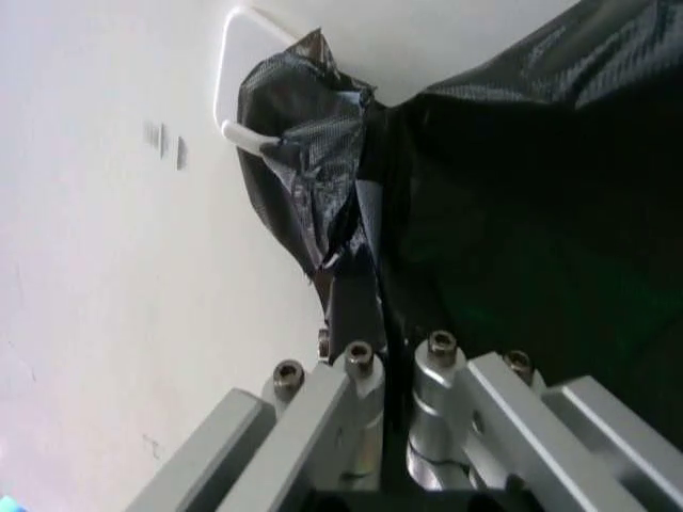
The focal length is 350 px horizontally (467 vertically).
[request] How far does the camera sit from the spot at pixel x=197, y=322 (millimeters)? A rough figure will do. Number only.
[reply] 271
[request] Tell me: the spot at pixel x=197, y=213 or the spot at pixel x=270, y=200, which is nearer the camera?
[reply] spot at pixel x=270, y=200
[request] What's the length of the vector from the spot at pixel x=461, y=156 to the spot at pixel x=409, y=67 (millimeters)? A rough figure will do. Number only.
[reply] 42
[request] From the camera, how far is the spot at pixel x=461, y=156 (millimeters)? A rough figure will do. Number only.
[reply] 132
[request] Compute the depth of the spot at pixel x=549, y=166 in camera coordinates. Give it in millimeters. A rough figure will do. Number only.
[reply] 125
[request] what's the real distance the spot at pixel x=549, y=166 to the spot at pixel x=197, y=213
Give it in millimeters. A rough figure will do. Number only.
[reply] 197
